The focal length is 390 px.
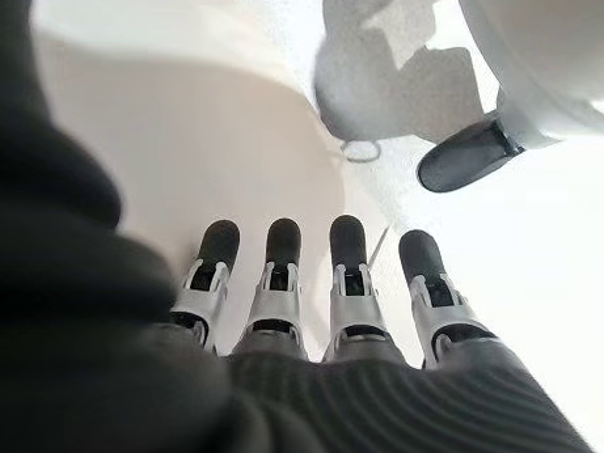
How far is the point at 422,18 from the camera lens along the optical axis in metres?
0.51

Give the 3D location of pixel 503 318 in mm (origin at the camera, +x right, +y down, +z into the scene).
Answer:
(270, 125, 537)

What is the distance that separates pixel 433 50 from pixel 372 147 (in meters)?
0.14

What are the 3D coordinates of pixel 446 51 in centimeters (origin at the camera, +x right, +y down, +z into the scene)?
(17.8, -21.7, 50.4)

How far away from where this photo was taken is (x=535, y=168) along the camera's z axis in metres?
0.50

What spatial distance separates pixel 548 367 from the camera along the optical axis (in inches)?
20.92

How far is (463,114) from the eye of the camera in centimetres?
50.8

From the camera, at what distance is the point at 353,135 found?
549 millimetres

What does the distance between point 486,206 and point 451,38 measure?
214mm

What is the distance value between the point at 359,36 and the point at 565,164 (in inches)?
11.78

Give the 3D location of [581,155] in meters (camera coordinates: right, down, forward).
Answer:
(0.328, -0.084, 0.480)

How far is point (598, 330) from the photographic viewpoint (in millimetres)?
507

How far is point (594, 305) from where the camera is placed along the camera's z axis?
1.654 ft

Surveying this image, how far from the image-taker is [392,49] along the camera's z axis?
1.707 ft

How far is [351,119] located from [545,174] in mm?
248

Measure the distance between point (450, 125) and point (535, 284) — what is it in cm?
23.4

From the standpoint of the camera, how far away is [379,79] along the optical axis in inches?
20.79

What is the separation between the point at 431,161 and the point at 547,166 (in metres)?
0.14
